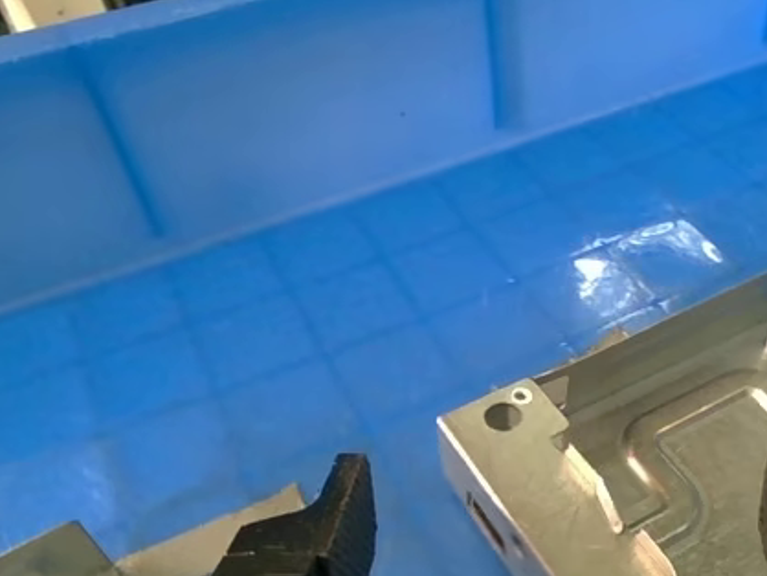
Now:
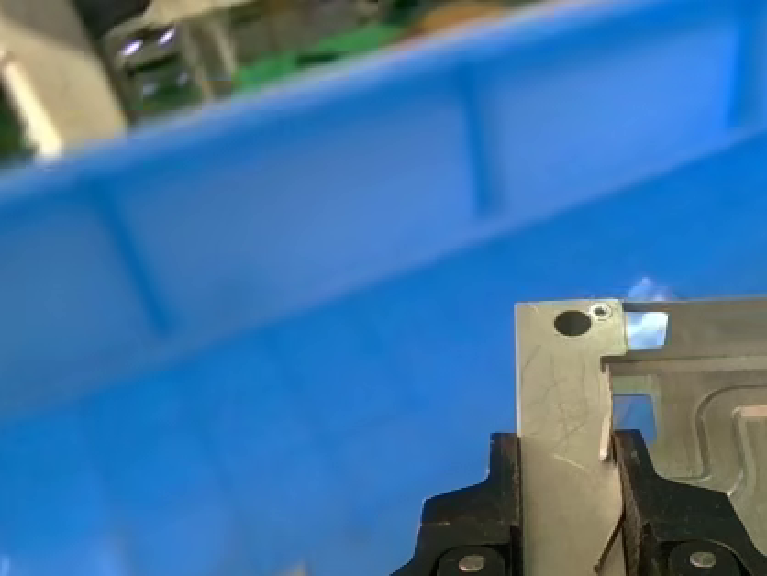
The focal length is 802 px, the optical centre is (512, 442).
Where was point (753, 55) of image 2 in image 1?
out of view
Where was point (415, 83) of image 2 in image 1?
out of view
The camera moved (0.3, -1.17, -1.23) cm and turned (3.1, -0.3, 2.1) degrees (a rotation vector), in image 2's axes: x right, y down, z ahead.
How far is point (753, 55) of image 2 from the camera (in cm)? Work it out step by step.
Match in image 1: out of view, so can't triangulate
Depth ≈ 31.8 cm
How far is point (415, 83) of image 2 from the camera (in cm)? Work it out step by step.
Match in image 1: out of view, so can't triangulate
Depth ≈ 26.7 cm
